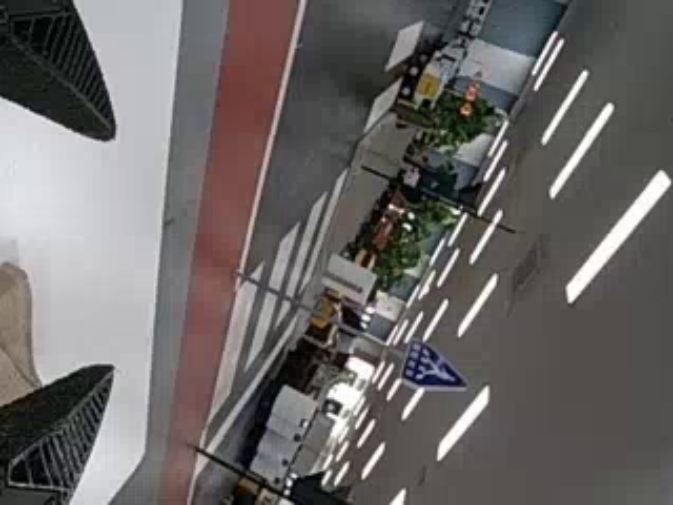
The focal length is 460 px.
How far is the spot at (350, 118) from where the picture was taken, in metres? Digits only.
5.343
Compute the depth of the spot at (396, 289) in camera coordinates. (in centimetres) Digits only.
1125.0
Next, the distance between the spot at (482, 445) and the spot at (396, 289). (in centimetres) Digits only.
634.0
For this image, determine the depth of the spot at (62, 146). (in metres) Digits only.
0.372
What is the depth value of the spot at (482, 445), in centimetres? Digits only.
502.0
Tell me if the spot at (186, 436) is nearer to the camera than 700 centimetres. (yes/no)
Yes
